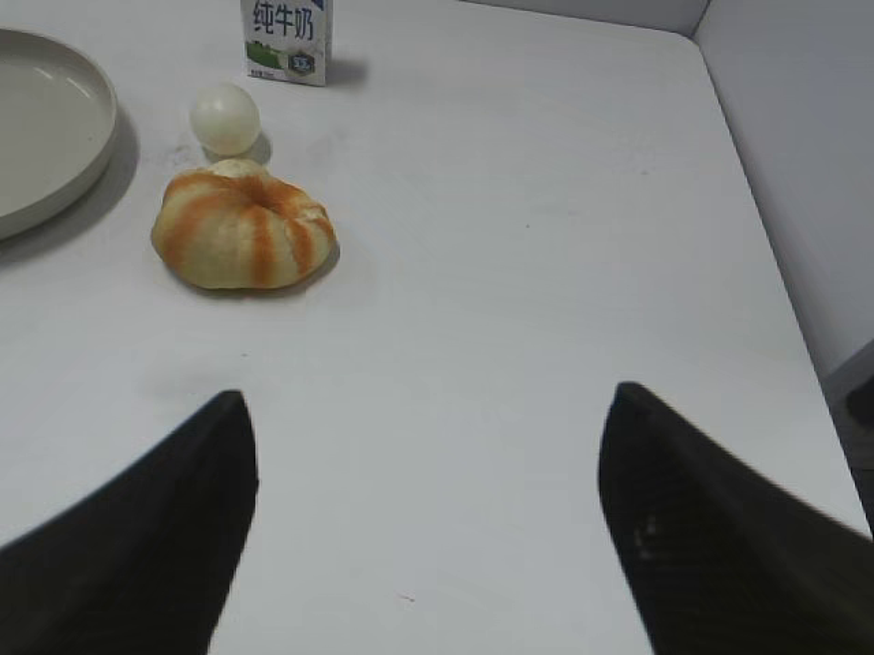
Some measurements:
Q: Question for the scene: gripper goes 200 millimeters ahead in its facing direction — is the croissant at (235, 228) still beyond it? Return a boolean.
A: True
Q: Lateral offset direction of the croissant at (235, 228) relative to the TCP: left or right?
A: Left
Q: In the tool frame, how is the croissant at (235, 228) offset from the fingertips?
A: 110 millimeters left / 49 millimeters down / 275 millimeters forward
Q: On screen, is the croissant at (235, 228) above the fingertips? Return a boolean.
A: True
